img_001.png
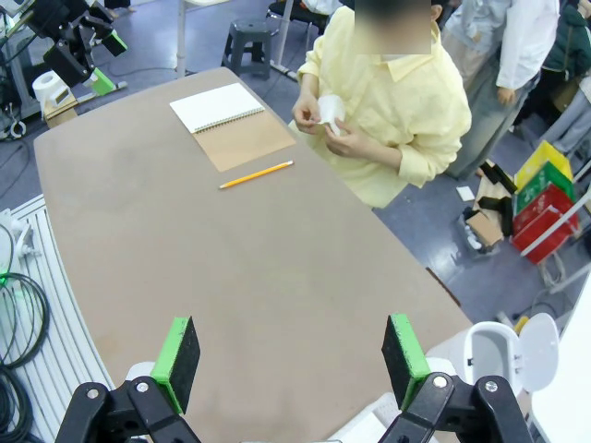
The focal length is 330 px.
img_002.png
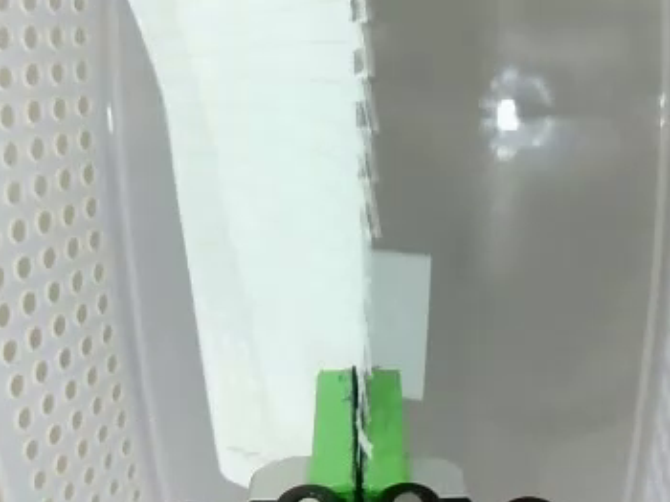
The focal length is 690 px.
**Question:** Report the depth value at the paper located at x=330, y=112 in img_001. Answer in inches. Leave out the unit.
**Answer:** 32.2

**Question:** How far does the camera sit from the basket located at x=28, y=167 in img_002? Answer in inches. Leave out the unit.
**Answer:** 8.2

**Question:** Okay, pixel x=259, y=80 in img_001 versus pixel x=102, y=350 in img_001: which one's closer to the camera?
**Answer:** pixel x=102, y=350 in img_001

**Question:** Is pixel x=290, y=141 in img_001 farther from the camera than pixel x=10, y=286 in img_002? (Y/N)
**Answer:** Y

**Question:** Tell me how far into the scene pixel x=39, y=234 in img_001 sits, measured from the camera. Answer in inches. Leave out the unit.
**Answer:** 26.2

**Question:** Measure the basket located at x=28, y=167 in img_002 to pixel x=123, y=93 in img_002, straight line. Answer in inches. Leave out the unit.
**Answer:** 1.8

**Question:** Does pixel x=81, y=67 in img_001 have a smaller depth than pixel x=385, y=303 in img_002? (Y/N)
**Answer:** N

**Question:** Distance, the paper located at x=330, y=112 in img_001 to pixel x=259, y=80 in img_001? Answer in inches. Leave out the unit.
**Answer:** 70.4

